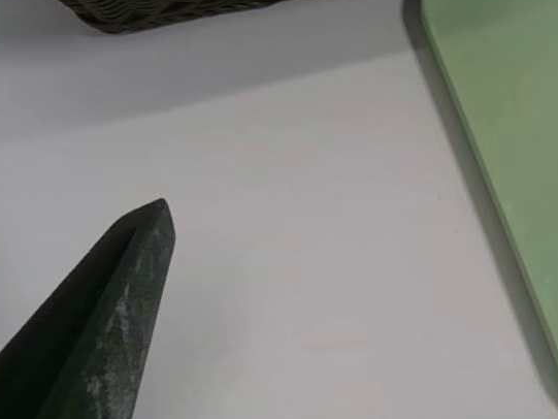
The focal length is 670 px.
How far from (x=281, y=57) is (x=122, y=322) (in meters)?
0.280

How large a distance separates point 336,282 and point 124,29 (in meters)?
0.173

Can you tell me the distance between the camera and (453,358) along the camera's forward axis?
301 millimetres

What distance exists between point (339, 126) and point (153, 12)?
110 mm

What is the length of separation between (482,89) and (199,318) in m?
0.188

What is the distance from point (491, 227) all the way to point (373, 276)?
2.57 inches

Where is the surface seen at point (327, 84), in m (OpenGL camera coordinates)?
(0.027, 0.066, -0.357)

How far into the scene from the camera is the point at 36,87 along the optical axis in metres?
0.362

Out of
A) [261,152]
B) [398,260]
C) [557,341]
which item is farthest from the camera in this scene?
[261,152]

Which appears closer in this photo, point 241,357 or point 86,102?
point 241,357

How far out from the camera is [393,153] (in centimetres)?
34.0

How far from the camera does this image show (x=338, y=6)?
37.4cm

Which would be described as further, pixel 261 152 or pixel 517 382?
pixel 261 152

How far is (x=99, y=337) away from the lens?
0.092 metres

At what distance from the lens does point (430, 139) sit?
1.123ft

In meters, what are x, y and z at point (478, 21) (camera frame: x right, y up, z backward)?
(0.111, 0.105, -0.364)

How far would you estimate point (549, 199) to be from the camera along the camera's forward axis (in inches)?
12.78

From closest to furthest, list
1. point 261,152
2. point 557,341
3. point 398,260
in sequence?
point 557,341, point 398,260, point 261,152

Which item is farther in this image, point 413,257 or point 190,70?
point 190,70

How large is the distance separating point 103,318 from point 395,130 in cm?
27.0

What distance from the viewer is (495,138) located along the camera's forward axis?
0.338 meters

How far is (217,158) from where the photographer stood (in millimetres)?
343

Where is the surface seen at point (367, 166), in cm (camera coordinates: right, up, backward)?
(4.6, 2.2, -33.8)
